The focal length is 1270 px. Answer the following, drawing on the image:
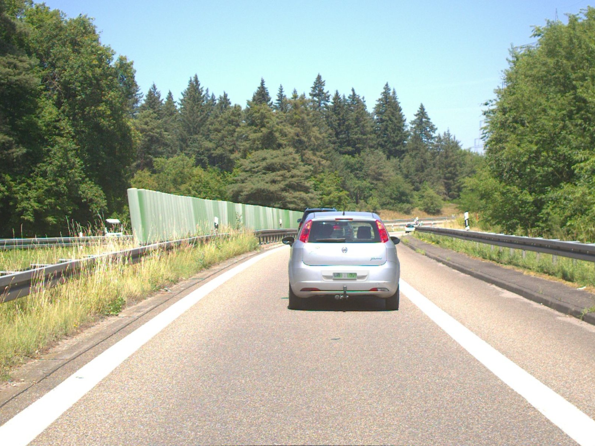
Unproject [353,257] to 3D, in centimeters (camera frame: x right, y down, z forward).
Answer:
(78, 48, 1770)

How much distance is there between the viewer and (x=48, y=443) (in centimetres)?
829

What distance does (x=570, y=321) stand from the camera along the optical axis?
58.1 ft

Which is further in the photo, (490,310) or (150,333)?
(490,310)

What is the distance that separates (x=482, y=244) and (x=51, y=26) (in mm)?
44942

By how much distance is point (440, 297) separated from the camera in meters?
22.5

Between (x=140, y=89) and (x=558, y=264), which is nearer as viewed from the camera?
(x=558, y=264)

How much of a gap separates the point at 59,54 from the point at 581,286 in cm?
5953

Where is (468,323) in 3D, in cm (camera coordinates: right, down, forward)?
(229, 134, 1709)

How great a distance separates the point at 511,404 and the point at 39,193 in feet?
209

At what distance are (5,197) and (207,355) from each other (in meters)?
61.3

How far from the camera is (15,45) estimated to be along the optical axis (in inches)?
2830

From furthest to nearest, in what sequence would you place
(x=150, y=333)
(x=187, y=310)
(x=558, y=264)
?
1. (x=558, y=264)
2. (x=187, y=310)
3. (x=150, y=333)

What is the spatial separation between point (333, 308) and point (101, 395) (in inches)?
377

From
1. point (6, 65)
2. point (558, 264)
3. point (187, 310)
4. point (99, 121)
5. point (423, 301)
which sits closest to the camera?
point (187, 310)

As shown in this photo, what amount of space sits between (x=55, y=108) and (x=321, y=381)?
63.9 metres

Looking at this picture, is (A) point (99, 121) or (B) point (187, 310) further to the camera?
(A) point (99, 121)

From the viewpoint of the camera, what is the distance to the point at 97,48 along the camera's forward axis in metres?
72.6

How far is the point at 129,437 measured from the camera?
8.45 m

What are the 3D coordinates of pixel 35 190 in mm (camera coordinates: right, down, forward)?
(-14719, -1849, 71681)

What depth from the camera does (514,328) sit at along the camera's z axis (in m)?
16.6

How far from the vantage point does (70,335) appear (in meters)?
14.4

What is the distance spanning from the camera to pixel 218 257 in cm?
3348
